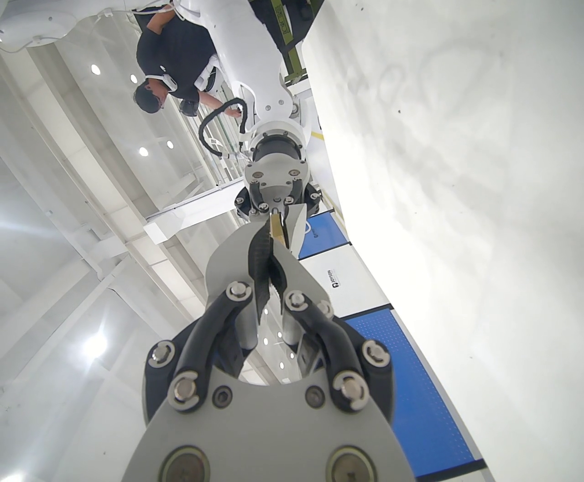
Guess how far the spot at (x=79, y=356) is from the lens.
248.4 centimetres from the camera.
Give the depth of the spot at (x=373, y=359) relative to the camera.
The spot at (x=373, y=359) sits about 7.1 centimetres away.
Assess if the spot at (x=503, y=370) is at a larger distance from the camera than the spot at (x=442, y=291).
no
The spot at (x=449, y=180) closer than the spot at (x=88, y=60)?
yes
